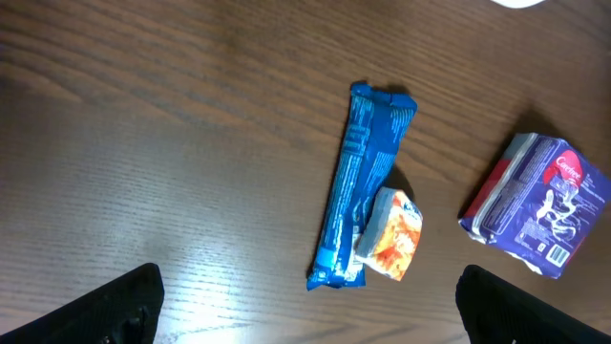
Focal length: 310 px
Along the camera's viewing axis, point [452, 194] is 34.1 cm out.
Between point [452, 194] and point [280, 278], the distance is 20.6 cm.
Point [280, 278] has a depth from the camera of 30.6 cm.
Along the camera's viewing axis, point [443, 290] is 37.1 cm out.
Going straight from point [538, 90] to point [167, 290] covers 43.6 cm.
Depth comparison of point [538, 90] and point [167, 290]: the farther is point [538, 90].
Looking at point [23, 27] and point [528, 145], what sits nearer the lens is point [23, 27].
